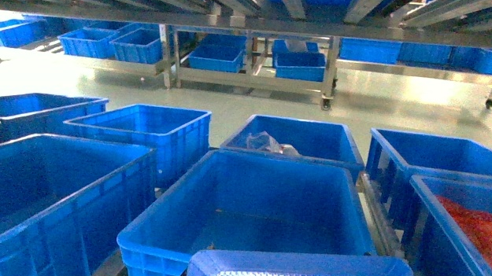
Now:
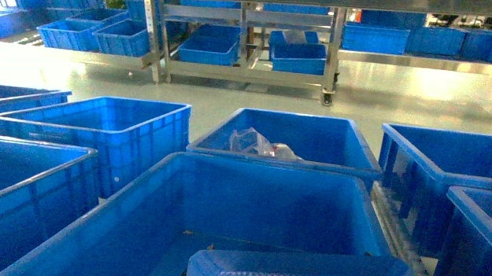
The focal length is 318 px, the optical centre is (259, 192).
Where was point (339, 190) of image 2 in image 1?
[332, 178]
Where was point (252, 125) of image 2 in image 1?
[264, 129]
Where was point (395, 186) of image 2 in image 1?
[379, 179]
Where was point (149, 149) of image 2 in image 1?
[182, 148]
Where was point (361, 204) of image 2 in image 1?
[348, 188]
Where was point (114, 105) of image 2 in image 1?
[145, 111]
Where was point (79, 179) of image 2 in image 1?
[146, 168]
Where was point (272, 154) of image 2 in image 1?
[281, 152]
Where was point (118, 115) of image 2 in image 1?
[149, 120]
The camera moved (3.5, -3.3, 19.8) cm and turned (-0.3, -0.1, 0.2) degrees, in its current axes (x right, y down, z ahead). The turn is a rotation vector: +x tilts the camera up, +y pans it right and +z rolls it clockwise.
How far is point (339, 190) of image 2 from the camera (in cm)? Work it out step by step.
In image 1: (332, 178)
Lens distortion: small
Corrected for the turn = (332, 178) rotated by (0.3, 0.1, -0.2) degrees = (333, 176)
Parallax in y = 176 − 190 = -14 px
Pixels from centre = 176 − 192 = -16 px
Depth = (focal length × move down − pixels from centre × move ahead) ÷ parallax = (318 × (-3.3) − (-16) × 19.8) ÷ (-14) = (-1049.4 − (-316.8)) ÷ (-14) = -732.6 ÷ (-14) = 52.3 cm
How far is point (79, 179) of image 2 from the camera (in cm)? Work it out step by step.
In image 1: (146, 168)
Lens distortion: small
Corrected for the turn = (146, 168) rotated by (0.3, 0.1, -0.2) degrees = (146, 167)
Parallax in x = 146 − 79 = 67 px
Pixels from centre = 146 − 259 = -113 px
Depth = (focal length × move right − pixels from centre × move ahead) ÷ parallax = (318 × 3.5 − (-113) × 19.8) ÷ 67 = (1113 − (-2237.4)) ÷ 67 = 3350.4 ÷ 67 = 50.0 cm
